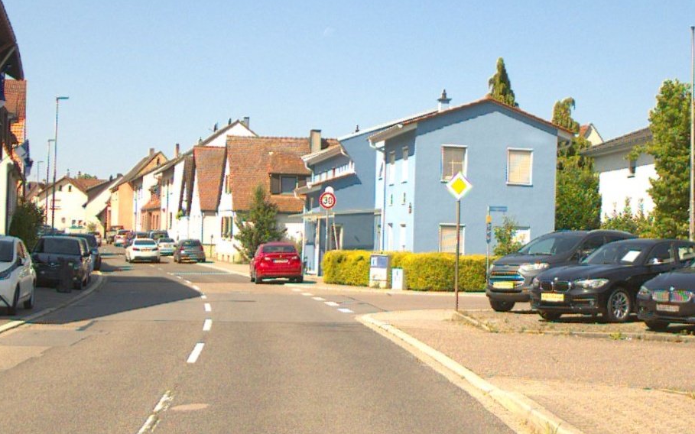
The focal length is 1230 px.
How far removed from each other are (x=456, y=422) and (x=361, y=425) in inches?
33.6

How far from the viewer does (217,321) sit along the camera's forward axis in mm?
24026

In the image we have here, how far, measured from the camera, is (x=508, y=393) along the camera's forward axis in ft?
38.6

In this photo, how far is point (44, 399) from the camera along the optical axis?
1193 cm

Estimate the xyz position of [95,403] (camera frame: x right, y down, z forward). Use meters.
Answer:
(-2.38, 1.68, 11.64)

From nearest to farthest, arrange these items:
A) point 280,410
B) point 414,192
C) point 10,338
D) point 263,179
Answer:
point 280,410 < point 10,338 < point 414,192 < point 263,179

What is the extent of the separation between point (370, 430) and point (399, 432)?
10.0 inches

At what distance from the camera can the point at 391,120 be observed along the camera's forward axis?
55817mm

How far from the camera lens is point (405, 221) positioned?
46769mm

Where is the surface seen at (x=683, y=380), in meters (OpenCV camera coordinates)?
(3.53, 1.65, 12.94)

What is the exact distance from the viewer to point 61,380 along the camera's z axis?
44.5ft

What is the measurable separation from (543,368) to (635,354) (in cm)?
244

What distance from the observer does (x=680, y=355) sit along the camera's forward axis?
16034 mm

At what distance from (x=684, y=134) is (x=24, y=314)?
17391 mm

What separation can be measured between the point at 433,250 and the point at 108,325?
24248mm

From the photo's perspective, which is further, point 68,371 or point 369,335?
point 369,335

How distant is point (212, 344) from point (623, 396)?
321 inches

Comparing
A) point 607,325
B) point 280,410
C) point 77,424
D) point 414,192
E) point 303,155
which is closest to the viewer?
point 77,424

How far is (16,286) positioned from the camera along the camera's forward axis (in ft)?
77.7

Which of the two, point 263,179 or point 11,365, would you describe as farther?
point 263,179

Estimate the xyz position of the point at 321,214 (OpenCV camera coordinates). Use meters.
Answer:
(-1.15, -0.10, 55.28)

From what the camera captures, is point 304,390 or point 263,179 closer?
point 304,390

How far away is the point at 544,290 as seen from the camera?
71.0 ft
